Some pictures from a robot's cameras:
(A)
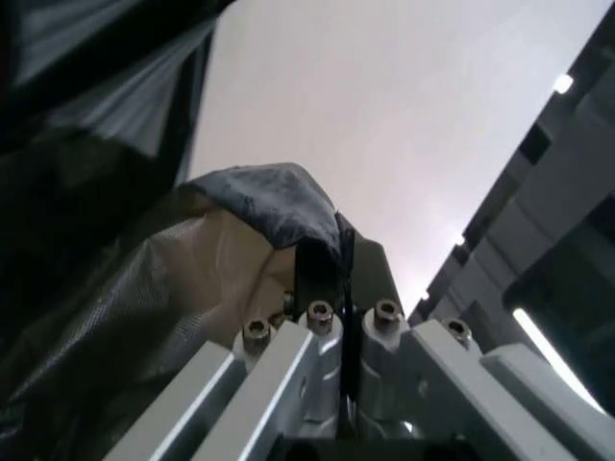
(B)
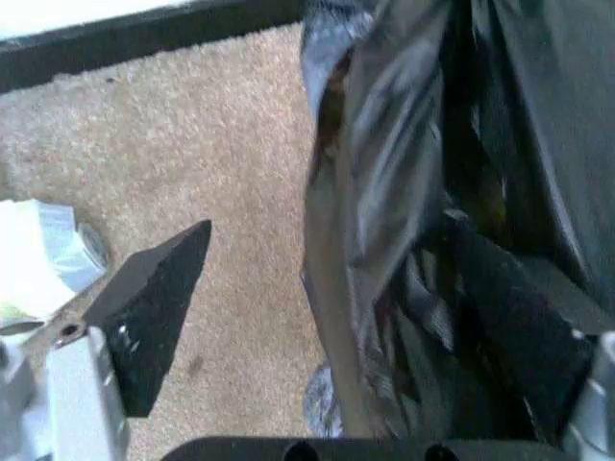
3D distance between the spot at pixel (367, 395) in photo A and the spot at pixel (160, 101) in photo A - 236 mm.
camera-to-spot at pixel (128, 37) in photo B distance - 383 mm.
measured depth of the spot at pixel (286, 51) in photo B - 438 mm.
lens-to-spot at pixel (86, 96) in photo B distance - 391 mm.
